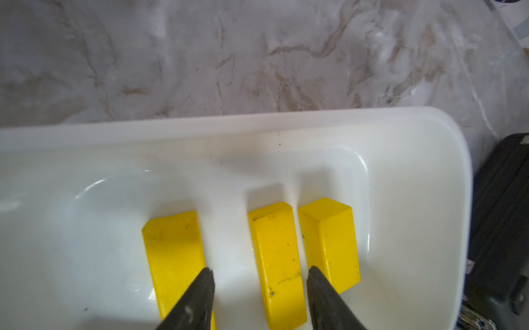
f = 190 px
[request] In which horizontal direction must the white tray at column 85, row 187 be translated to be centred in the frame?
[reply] Right
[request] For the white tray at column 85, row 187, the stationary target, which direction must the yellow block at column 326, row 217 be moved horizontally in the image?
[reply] Left
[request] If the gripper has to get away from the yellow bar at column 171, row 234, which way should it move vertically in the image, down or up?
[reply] Down
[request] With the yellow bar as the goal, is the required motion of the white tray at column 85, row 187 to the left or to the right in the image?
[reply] Right
